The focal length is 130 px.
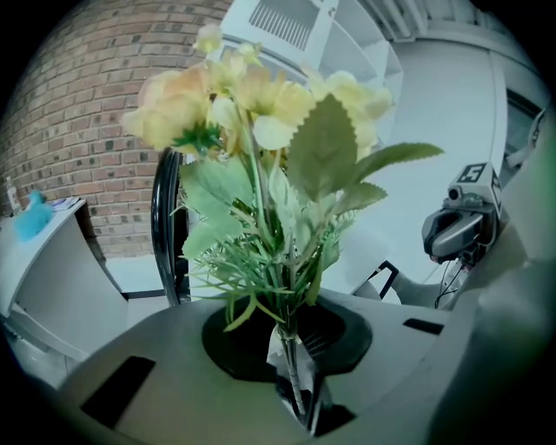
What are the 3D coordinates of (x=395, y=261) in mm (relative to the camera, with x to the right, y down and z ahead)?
(722, 253, 647)

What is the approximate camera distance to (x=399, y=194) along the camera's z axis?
24.25 inches

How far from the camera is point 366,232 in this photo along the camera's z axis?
65.8cm

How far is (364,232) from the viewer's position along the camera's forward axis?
65.0 cm

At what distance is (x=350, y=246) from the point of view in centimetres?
48.3

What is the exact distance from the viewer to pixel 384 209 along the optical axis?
0.702 metres

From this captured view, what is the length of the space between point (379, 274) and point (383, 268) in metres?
0.053

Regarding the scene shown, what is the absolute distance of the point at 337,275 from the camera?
334 mm

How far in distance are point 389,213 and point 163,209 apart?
99.0 centimetres

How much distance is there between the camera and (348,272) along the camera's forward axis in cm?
35.1

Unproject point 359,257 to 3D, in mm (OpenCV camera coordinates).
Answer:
(289, 135, 430)

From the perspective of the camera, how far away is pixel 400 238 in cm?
62.9

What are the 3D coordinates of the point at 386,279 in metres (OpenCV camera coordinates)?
(0.669, 0.371, 0.658)

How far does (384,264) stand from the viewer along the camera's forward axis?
67.1 cm
